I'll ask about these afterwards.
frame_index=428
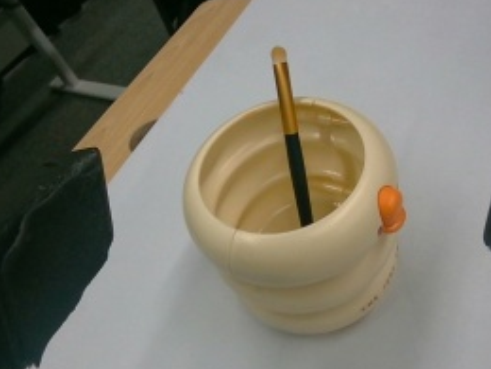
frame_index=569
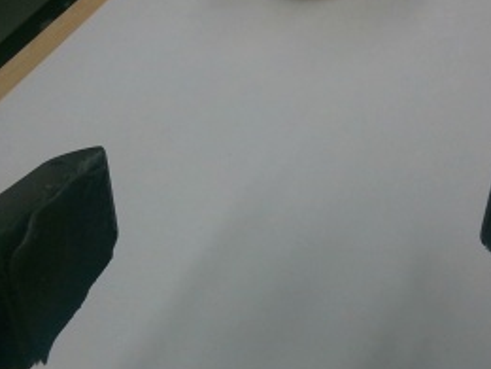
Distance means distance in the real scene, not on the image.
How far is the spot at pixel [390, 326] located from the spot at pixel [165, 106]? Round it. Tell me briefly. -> About 8 in, straight-line.
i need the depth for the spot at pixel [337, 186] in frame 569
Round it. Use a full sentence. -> The spot at pixel [337, 186] in frame 569 sits about 8 in away.
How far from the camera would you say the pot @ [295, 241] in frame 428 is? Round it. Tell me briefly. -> It's 7 in away.
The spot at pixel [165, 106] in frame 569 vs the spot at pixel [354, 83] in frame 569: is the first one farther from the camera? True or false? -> true
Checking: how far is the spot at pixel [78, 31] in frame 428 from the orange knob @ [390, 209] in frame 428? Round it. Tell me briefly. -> It's about 89 in.
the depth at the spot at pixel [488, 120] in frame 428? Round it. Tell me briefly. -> Roughly 11 in from the viewpoint.
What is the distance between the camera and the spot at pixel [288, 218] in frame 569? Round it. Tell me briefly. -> I'd estimate 8 in.
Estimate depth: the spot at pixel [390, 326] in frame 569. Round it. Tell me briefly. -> I'd say 6 in.
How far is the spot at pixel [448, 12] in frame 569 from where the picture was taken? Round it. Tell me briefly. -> Somewhere near 9 in.
